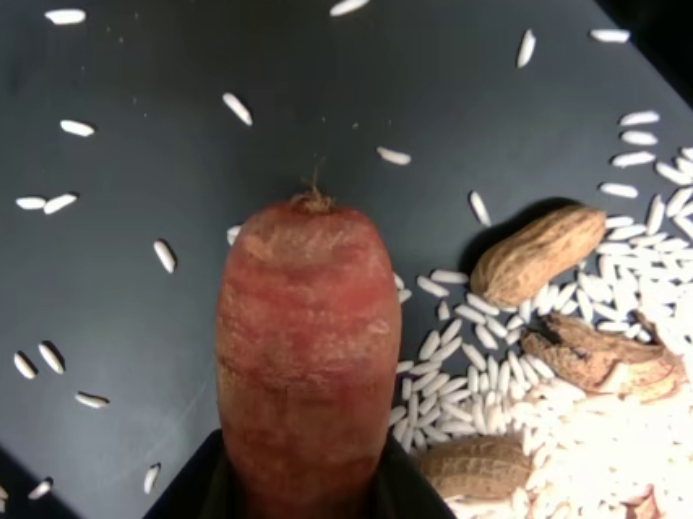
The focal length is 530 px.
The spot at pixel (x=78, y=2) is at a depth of 3.8 in.
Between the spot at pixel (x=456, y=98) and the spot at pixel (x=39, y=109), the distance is 3.1 in.
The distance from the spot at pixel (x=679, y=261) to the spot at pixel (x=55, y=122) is 4.7 in.
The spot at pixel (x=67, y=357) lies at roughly 4.2 in from the camera.
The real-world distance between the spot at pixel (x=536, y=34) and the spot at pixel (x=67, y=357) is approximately 4.4 in.
